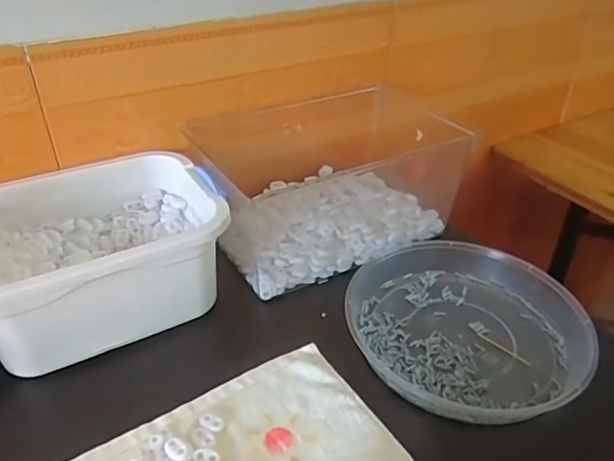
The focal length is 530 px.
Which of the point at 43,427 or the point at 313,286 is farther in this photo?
the point at 313,286

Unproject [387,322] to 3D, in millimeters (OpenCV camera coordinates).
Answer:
(85, 97, 557)

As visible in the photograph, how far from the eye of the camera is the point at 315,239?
0.64 m

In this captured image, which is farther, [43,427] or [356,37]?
[356,37]

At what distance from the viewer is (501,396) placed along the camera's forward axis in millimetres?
481

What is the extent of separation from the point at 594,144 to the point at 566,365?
2.233ft

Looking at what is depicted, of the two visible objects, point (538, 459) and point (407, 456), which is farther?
point (538, 459)

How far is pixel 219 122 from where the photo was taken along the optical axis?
2.157 ft

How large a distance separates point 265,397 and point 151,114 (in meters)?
0.35

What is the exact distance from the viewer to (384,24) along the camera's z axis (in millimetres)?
715

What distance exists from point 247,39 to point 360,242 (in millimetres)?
271

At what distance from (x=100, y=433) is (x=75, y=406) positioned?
3.9cm

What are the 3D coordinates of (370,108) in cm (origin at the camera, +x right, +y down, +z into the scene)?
(9.1, -17.5, 75.7)

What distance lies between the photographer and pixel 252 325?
0.61m

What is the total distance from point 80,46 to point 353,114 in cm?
36.6

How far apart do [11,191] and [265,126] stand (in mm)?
305

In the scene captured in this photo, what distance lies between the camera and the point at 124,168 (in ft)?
2.00

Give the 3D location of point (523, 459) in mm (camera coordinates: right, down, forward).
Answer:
(215, 227, 523)

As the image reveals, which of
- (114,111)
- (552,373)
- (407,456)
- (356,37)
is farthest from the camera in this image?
(356,37)

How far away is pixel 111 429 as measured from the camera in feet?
1.79

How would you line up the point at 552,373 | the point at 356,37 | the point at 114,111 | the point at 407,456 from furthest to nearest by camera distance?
1. the point at 356,37
2. the point at 114,111
3. the point at 552,373
4. the point at 407,456

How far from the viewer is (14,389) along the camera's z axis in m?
0.50

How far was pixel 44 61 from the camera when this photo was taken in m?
0.53
